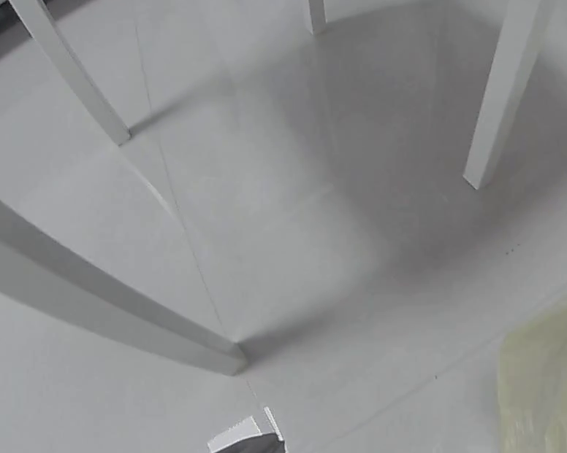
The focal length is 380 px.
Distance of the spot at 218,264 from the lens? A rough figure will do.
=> 43 centimeters
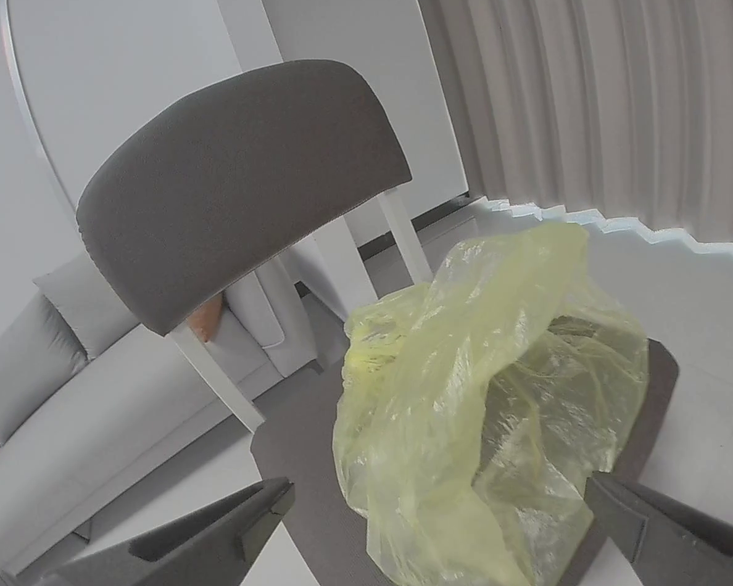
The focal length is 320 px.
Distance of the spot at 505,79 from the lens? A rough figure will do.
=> 135 centimeters
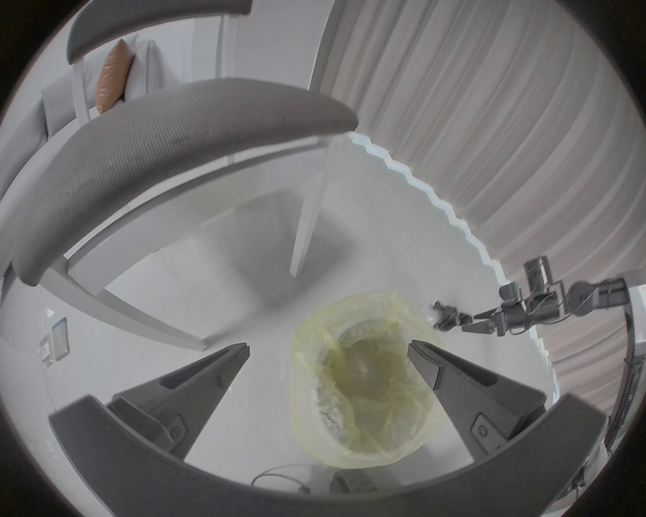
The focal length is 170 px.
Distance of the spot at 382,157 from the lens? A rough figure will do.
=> 126 centimeters
